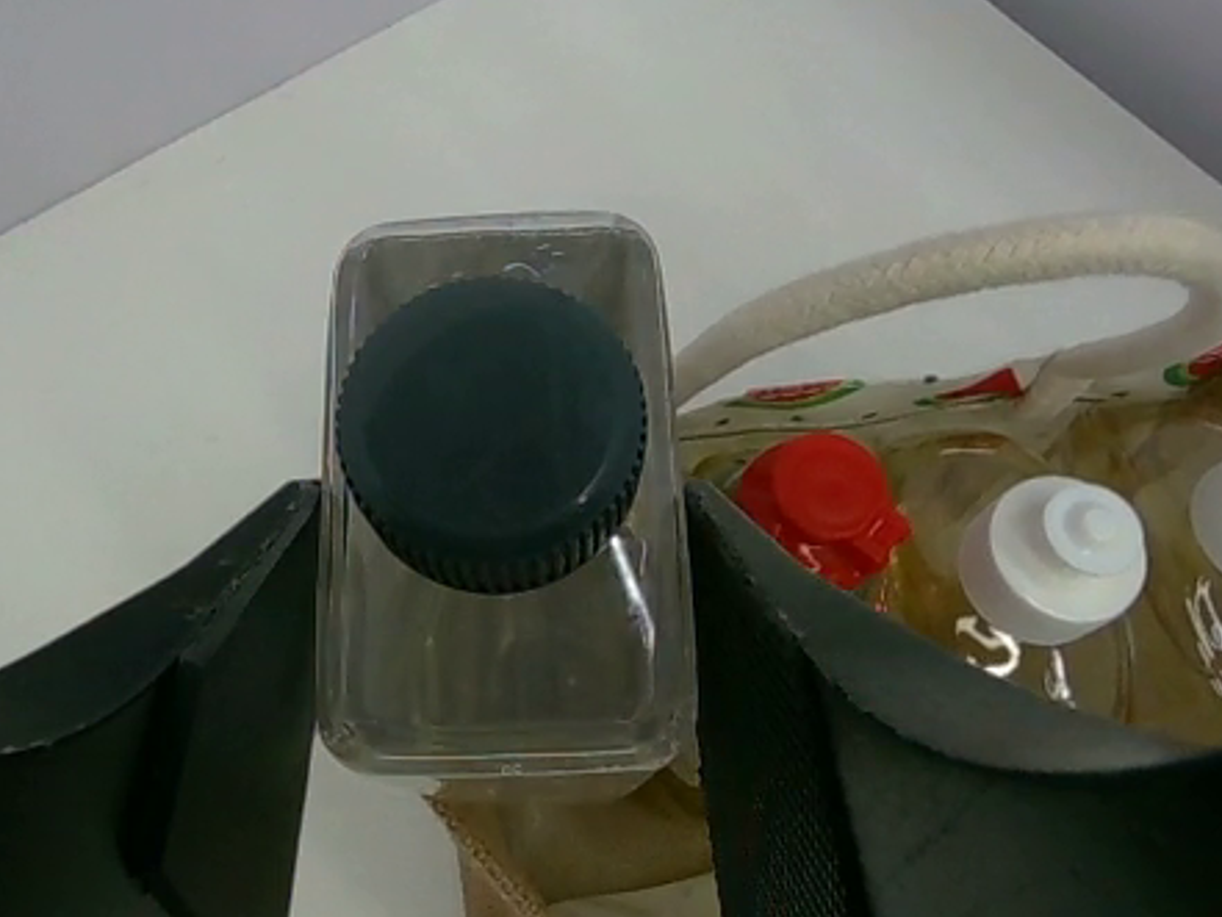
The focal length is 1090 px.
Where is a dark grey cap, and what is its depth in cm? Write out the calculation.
Pixel: (491, 430)
Opposite edges: (470, 277), (514, 590)
Size in pixels = sqrt((514 - 470)**2 + (590 - 277)**2) = 316 px
Physical size ~ 3.7 cm
Depth = focal length * physical size / size in pixels = 1090 * 3.7 / 316 = 12.8 cm
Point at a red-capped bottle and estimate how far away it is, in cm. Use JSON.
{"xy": [818, 502], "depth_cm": 21.2}
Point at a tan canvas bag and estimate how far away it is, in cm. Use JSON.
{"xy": [547, 854], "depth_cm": 35.2}
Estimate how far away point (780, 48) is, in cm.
51.0
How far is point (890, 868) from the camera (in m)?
0.066
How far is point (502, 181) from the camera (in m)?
0.478
